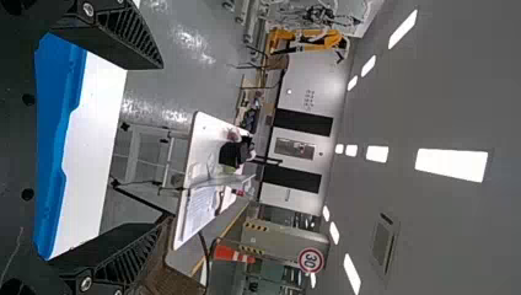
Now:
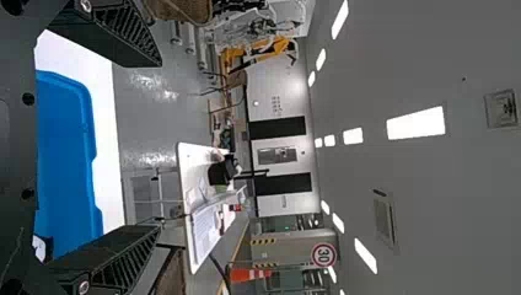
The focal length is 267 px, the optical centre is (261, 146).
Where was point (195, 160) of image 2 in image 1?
[211, 134]
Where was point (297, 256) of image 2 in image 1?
[284, 251]
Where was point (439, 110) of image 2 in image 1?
[483, 156]
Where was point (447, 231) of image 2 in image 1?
[447, 282]
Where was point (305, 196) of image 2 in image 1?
[310, 196]
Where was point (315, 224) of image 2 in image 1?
[310, 226]
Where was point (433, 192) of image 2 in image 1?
[445, 237]
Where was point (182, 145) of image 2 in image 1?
[201, 115]
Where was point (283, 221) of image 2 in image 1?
[280, 214]
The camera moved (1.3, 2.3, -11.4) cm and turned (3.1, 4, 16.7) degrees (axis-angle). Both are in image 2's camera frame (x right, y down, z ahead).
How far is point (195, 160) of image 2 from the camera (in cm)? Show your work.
Same point in image 1: (211, 134)
Lens distortion: small
Corrected for the turn = (211, 134) rotated by (-3.1, -4, -16.7) degrees = (192, 166)
Shift in y = 166 - 160 = 6 px, too small to triangulate
Estimated depth ~ 142.5 cm
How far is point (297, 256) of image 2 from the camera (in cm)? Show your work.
Same point in image 1: (284, 251)
Lens distortion: small
Corrected for the turn = (284, 251) rotated by (-3.1, -4, -16.7) degrees = (298, 258)
Shift in y = 258 - 256 = 2 px, too small to triangulate
Estimated depth ~ 752.6 cm
